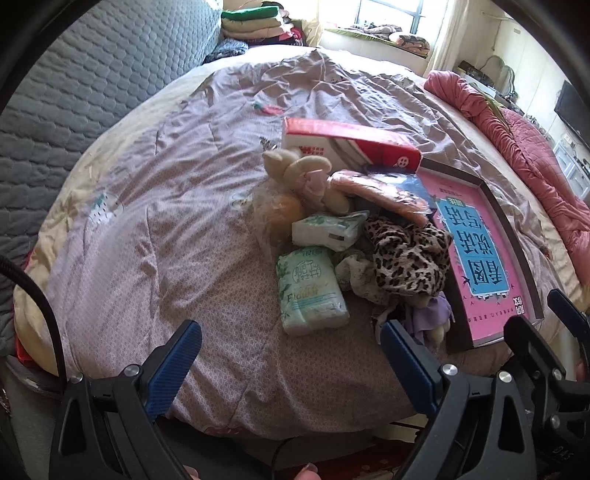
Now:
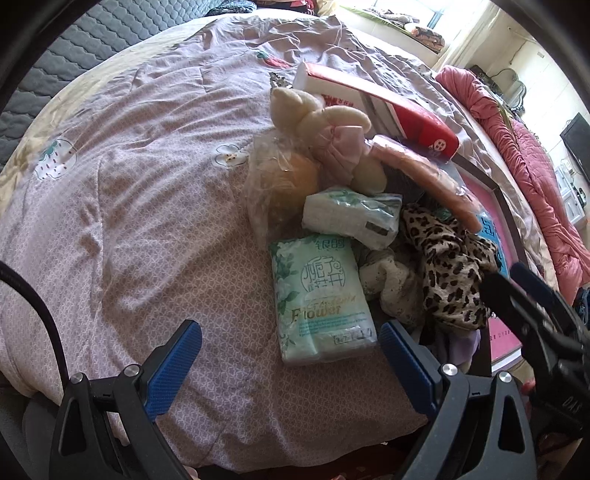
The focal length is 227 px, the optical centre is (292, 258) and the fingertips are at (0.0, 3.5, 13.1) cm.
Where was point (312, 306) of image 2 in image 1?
[299, 291]
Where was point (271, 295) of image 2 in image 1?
[277, 291]
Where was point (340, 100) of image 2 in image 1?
[313, 148]
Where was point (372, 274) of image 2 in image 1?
[341, 268]
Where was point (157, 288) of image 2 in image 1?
[201, 292]
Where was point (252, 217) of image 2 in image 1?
[260, 242]
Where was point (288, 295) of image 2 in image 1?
[285, 287]
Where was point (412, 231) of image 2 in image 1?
[370, 234]
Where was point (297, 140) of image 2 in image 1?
[284, 185]
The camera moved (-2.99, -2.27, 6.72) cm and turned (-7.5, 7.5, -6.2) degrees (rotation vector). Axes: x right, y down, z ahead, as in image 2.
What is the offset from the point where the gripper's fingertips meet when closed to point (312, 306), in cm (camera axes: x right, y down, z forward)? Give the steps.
In image 1: (299, 291)
Lens distortion: small
Corrected for the turn = (299, 291) rotated by (7.5, -7.5, 6.2) degrees = (267, 260)
Parallax in y = 260 − 306 = -46 px
Pixels from centre = 260 − 258 = 2 px
Depth = (focal length × move down − pixels from centre × move ahead) ÷ parallax = (227 × (-2.27) − 2 × 6.72) ÷ (-46) = (-515.29 − 13.44) ÷ (-46) = -528.73 ÷ (-46) = 11.5 cm
Right of the camera = (x − centre x) × depth ÷ focal length = (312 − 292) × 11.5 ÷ 227 = 1.0 cm
Down from the camera = (y − centre y) × depth ÷ focal length = (306 − 258) × 11.5 ÷ 227 = 2.4 cm
From the fingertips = (right, down, depth) − fingertips = (1.0, 2.4, 11.5) − (0.0, 3.5, 13.1) = (1.0, -1.1, -1.6) cm
Between the fingers? maybe
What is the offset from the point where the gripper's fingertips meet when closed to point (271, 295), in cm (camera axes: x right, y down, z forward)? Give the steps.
In image 1: (277, 291)
Lens distortion: small
Corrected for the turn = (277, 291) rotated by (7.5, -7.5, 6.2) degrees = (245, 258)
Parallax in y = 258 − 295 = -37 px
Pixels from centre = 258 − 258 = 0 px
Depth = (focal length × move down − pixels from centre × move ahead) ÷ parallax = (227 × (-2.27) − 0 × 6.72) ÷ (-37) = (-515.29 − 0) ÷ (-37) = -515.29 ÷ (-37) = 13.9 cm
Right of the camera = (x − centre x) × depth ÷ focal length = (271 − 292) × 13.9 ÷ 227 = -1.3 cm
Down from the camera = (y − centre y) × depth ÷ focal length = (295 − 258) × 13.9 ÷ 227 = 2.3 cm
From the fingertips = (right, down, depth) − fingertips = (-1.3, 2.3, 13.9) − (0.0, 3.5, 13.1) = (-1.3, -1.2, 0.8) cm
Between the fingers? maybe
